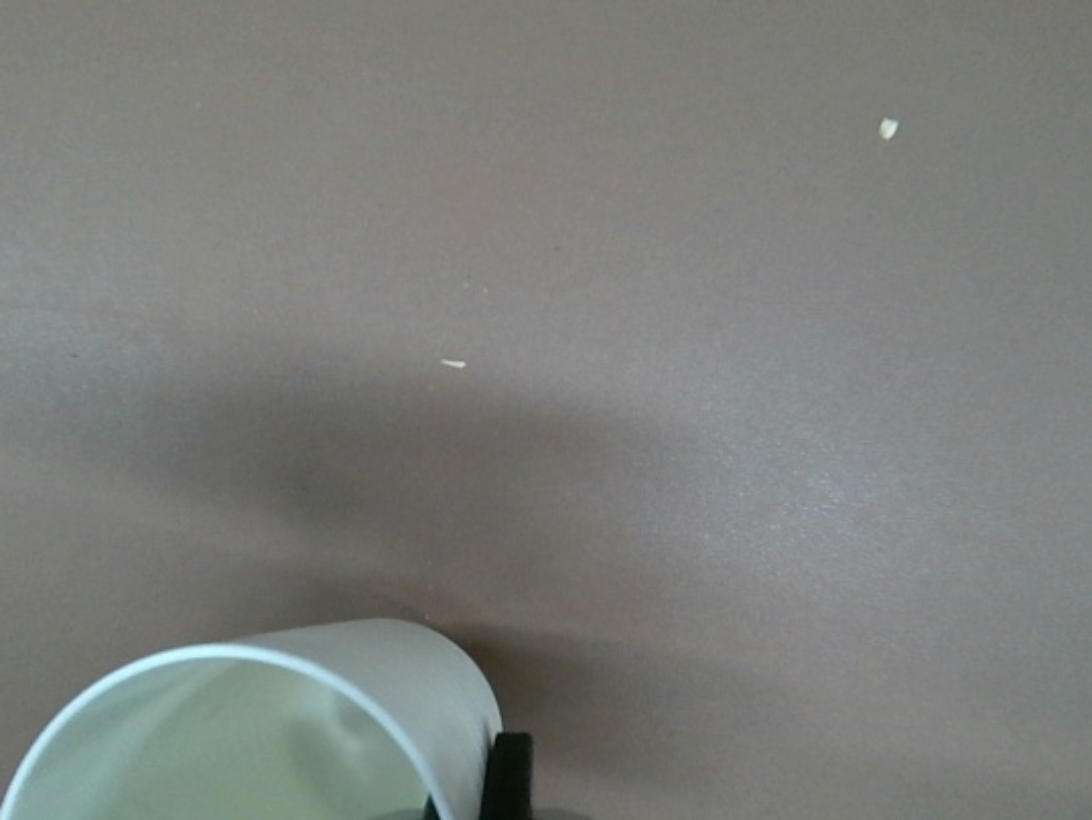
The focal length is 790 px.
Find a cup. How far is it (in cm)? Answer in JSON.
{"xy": [201, 752], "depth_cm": 17.3}
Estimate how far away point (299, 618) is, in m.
0.210
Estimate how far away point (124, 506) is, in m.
0.211
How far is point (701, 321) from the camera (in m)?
0.203
